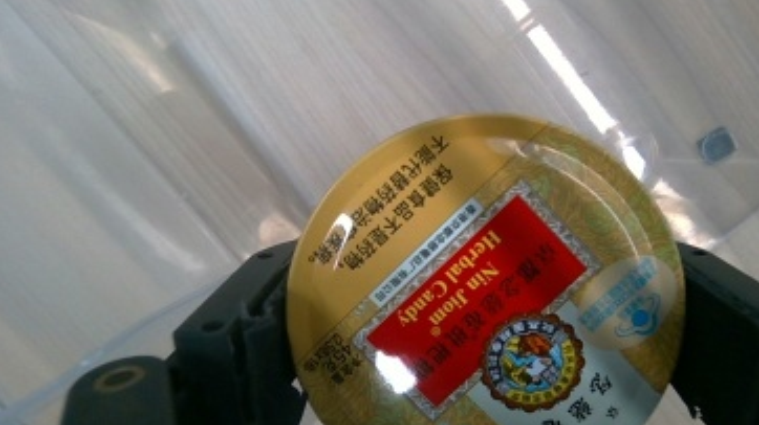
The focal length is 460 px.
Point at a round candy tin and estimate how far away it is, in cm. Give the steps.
Pixel: (487, 277)
Edge pixels: (288, 298), (682, 298)
Apparent size = 682 - 288 = 394 px
Physical size ≈ 6.3 cm
Depth = focal length * physical size / apparent size = 460 * 6.3 / 394 = 7.4 cm
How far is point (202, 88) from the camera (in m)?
0.142
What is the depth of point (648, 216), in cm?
7.1
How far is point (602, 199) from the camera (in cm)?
6.9
